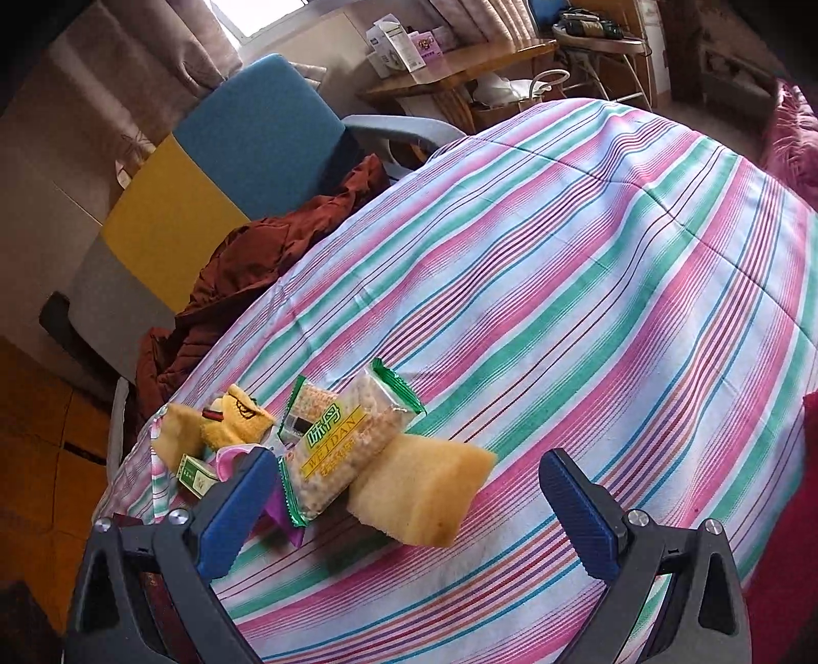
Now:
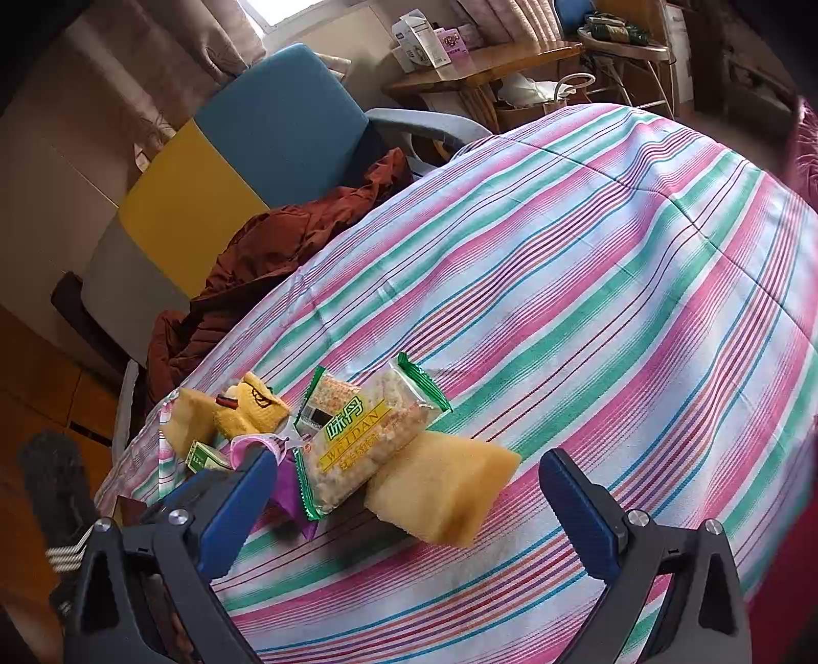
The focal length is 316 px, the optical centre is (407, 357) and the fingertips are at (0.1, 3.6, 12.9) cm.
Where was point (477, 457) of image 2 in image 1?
[452, 457]
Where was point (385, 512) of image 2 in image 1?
[366, 515]
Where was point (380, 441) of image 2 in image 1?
[358, 446]
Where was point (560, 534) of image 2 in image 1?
[542, 530]
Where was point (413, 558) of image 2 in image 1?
[399, 560]
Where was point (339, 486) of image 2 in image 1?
[320, 492]
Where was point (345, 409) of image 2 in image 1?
[324, 417]
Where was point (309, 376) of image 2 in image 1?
[291, 385]
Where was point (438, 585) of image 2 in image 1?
[425, 586]
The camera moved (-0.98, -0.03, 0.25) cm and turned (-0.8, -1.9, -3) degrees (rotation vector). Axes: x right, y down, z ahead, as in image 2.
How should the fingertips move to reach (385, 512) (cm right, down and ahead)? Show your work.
In image 1: (366, 515)
Lens distortion: too large to triangulate
Depth by eye ≈ 15.2 cm
Right of the camera ≈ -1.2 cm
Down from the camera ≈ 8.1 cm
Offset = (right, down, depth) - fingertips = (-1.2, 8.1, 15.2) - (0.1, 3.6, 12.9) = (-1.3, 4.5, 2.3) cm
Between the fingers? no
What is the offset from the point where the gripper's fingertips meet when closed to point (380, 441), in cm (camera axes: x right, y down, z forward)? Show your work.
In image 1: (358, 446)
Lens distortion: too large to triangulate
Depth by eye ≈ 16.9 cm
Right of the camera = (x - centre x) × depth / focal length = (380 - 407) × 16.9 / 316 = -1.4 cm
Down from the camera = (y - centre y) × depth / focal length = (441 - 357) × 16.9 / 316 = 4.5 cm
Offset = (right, down, depth) - fingertips = (-1.4, 4.5, 16.9) - (0.1, 3.6, 12.9) = (-1.5, 0.9, 4.0) cm
Between the fingers? no
